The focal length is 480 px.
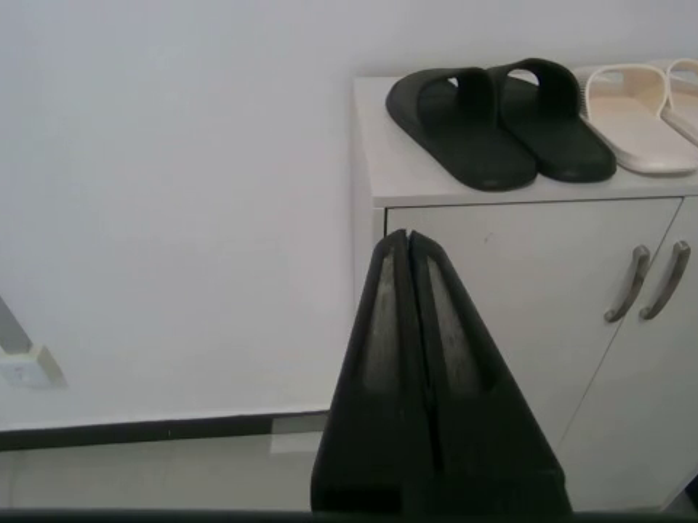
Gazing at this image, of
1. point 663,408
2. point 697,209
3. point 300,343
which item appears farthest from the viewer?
point 300,343

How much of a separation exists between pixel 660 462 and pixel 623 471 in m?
0.048

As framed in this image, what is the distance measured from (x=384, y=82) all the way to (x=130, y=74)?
26.5 cm

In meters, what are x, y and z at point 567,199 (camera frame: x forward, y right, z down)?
(0.325, 0.152, -0.043)

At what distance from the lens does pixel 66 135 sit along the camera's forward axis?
0.537 m

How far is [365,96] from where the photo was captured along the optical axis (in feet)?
1.481

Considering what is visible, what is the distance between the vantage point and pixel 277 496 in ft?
2.713

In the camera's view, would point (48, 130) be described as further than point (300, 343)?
No

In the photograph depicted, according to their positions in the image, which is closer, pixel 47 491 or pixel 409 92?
pixel 409 92

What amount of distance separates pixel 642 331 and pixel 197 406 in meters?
0.709

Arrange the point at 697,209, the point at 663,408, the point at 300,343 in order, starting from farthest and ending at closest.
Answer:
the point at 300,343 > the point at 663,408 > the point at 697,209

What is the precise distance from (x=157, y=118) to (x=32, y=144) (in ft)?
0.472

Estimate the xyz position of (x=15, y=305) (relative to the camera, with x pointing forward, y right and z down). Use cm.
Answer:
(67.7, -46.6, 6.2)

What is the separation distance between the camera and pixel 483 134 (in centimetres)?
35.6

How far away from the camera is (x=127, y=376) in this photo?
0.786m

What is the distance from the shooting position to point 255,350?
0.768 meters

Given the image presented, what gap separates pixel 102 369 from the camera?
77.1cm

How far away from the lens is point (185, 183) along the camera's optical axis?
1.910 ft

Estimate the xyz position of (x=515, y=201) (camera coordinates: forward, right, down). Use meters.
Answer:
(0.320, 0.113, -0.041)

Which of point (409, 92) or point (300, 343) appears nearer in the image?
point (409, 92)

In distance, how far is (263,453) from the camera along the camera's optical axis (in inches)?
34.42

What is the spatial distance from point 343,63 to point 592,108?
256 mm

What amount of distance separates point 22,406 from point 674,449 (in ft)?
3.245
